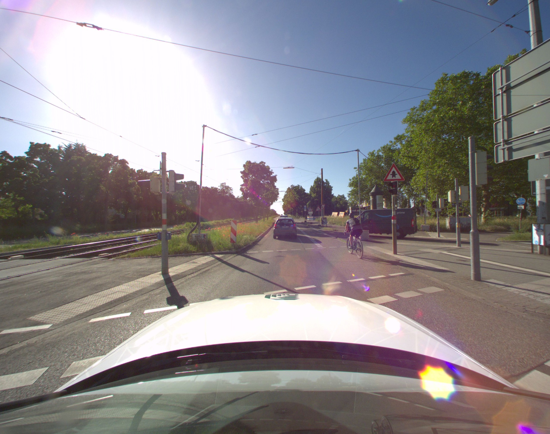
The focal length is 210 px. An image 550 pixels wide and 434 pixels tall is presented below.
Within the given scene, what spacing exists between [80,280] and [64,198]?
156 ft

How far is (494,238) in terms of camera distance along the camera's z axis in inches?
602

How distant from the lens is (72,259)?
7.59 metres

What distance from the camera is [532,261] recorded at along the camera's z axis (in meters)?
7.10

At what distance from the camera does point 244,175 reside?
28.0m

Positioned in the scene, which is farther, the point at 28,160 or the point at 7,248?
the point at 28,160

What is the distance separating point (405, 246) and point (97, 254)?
49.0 ft

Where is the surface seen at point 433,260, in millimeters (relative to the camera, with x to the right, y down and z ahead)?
(5510, 1567, 7348)

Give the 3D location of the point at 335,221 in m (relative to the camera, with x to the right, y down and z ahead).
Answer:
(8.75, 0.89, 31.63)

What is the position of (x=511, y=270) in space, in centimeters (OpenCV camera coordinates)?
(675, 157, 597)

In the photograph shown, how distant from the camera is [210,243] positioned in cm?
975

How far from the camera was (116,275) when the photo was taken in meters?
5.35

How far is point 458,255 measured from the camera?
322 inches

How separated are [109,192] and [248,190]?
29373 millimetres

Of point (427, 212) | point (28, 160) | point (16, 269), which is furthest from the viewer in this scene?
point (28, 160)

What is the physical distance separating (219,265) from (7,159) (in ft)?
137

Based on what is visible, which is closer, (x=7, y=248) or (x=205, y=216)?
(x=7, y=248)

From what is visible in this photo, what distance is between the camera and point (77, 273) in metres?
5.59

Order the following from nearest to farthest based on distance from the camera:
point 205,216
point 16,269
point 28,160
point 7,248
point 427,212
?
point 16,269
point 7,248
point 427,212
point 28,160
point 205,216

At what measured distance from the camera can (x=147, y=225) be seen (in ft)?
124

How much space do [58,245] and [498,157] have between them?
67.4 feet

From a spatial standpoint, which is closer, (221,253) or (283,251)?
(221,253)

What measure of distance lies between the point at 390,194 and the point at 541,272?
3964cm
